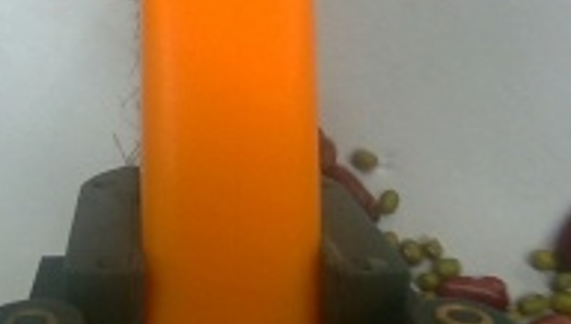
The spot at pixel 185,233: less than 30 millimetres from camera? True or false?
False
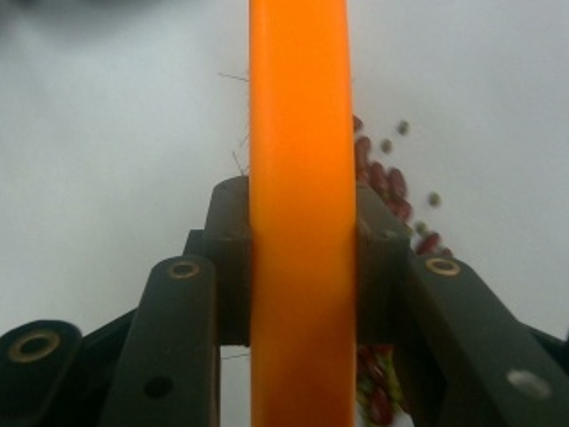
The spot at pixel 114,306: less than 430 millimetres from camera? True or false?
True
